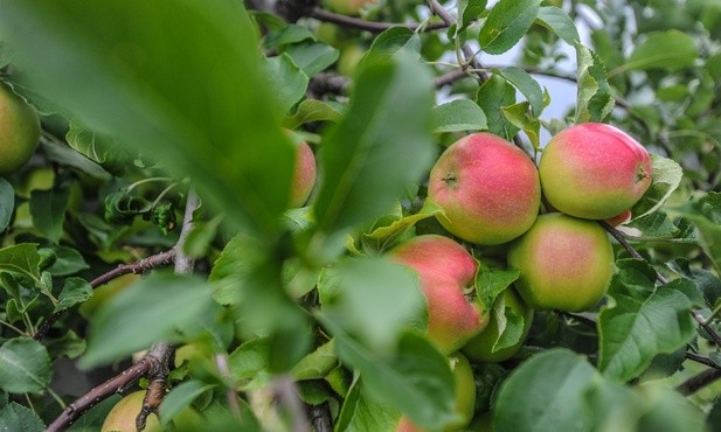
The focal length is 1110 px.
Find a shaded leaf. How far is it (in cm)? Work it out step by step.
Pixel: (643, 319)
Edge pixels: (609, 376), (677, 279)
Apparent size = sqrt((677 - 609)^2 + (376 - 279)^2) = 118 px
Real size: about 6.7 cm
Distance from the camera = focal length * real size / apparent size = 1110 * 6.7 / 118 = 63.0 cm
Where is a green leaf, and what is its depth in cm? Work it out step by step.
Pixel: (374, 146)
Edge pixels: (318, 253), (416, 60)
Apparent size = sqrt((416 - 318)^2 + (253 - 60)^2) = 216 px
Real size: about 8.7 cm
Distance from the camera = focal length * real size / apparent size = 1110 * 8.7 / 216 = 44.7 cm
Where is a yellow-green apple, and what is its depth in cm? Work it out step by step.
Pixel: (444, 287)
Edge pixels: (424, 235), (464, 342)
Apparent size = sqrt((464 - 424)^2 + (342 - 235)^2) = 114 px
Real size: about 7.1 cm
Distance from the camera = focal length * real size / apparent size = 1110 * 7.1 / 114 = 69.1 cm
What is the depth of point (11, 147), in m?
0.84
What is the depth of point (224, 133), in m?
0.41
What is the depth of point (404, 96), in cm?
44.1
